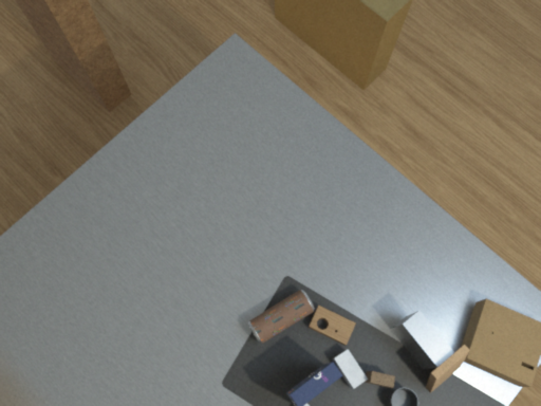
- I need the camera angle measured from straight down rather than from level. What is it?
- 18 degrees
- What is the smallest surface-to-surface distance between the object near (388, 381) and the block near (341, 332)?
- 7 cm
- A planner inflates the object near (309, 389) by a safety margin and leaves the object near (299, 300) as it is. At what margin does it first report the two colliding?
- 10 cm
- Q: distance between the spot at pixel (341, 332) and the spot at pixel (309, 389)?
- 19 cm
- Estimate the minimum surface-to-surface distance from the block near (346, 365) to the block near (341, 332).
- 1 cm
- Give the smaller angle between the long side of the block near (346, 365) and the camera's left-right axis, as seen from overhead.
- 57 degrees
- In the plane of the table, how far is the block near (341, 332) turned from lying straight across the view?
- 26 degrees
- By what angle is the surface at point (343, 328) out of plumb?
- 90 degrees
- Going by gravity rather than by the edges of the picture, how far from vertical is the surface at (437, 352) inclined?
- 90 degrees
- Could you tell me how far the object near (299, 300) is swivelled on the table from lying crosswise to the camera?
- 31 degrees
